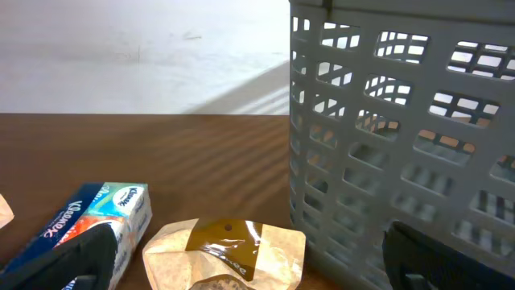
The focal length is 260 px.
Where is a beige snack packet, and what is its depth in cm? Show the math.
Pixel: (222, 254)
Edge pixels: (143, 254), (303, 254)
Apparent size = 303 - 143 = 160 px
Actual size ~ 14.5 cm
Depth = focal length * actual size / apparent size = 260 * 14.5 / 160 = 23.6 cm
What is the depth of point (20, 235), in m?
0.291
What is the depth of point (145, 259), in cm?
23.2
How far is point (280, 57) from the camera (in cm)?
57.8
